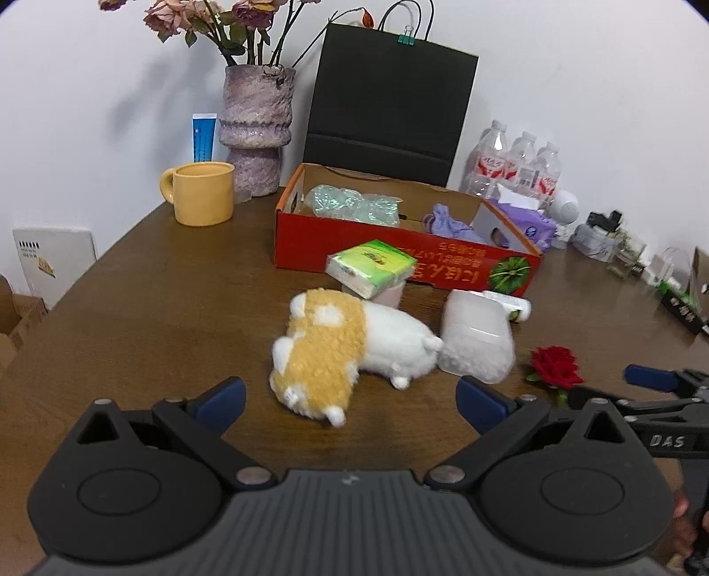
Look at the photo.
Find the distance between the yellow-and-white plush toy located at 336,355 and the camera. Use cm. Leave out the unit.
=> 21.2
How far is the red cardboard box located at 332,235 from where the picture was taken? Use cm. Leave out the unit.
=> 35.0
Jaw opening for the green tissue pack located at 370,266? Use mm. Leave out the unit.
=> 65
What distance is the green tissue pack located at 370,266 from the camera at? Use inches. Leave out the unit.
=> 10.6
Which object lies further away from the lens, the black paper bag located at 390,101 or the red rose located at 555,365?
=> black paper bag
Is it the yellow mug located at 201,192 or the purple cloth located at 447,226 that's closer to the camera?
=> yellow mug
